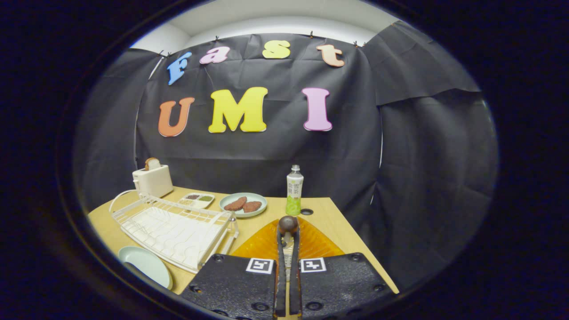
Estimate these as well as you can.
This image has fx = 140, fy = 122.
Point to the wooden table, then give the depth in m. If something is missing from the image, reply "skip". (329, 218), 0.467 m
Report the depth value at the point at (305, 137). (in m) 0.777
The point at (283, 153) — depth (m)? 0.789
